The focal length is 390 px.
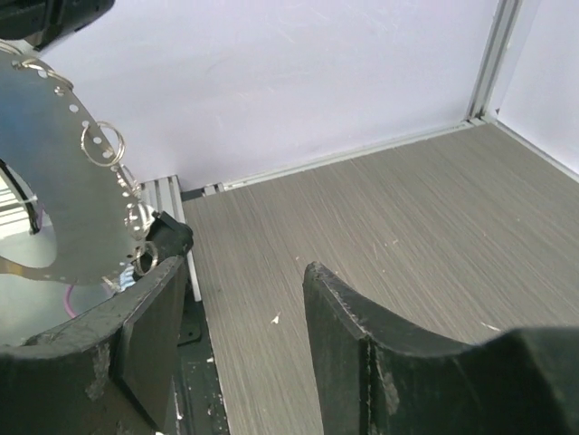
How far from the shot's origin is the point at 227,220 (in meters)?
0.734

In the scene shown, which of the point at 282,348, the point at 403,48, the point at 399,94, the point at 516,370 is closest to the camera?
the point at 516,370

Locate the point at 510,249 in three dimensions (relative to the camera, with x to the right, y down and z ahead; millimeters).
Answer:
(348, 51, 654)

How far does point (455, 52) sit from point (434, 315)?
0.592 m

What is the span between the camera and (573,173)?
2.557 ft

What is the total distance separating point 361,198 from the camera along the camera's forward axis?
2.490ft

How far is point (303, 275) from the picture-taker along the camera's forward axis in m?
0.634

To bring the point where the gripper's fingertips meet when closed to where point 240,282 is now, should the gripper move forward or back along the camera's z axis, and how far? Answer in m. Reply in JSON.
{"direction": "forward", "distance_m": 0.481}

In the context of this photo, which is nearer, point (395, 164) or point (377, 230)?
point (377, 230)

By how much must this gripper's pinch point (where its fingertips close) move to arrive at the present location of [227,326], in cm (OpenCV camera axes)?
(-7.4, 14.1, 42.3)

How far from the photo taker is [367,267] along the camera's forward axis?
0.639 m

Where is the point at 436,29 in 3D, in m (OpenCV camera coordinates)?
(0.292, -0.377, 0.817)

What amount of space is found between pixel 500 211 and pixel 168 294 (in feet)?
2.361

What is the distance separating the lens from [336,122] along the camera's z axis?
0.887 m

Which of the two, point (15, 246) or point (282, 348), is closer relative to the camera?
point (282, 348)

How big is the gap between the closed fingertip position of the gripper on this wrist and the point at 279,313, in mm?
454

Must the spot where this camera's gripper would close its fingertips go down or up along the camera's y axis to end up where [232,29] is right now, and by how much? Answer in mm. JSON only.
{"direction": "up", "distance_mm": 350}

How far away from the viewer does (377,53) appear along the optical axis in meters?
0.809

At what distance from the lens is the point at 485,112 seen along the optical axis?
3.182ft

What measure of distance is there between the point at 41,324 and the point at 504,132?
97.1 centimetres

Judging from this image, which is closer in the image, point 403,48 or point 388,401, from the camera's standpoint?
point 388,401

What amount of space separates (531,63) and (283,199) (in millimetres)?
568

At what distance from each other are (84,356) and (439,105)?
3.316 feet

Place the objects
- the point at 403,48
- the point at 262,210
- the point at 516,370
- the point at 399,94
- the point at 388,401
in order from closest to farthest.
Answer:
the point at 516,370 < the point at 388,401 < the point at 262,210 < the point at 403,48 < the point at 399,94

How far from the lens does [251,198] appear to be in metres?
0.773

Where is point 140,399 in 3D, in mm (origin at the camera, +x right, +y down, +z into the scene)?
(-35, 43, 88)

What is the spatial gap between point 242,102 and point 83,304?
47.7cm
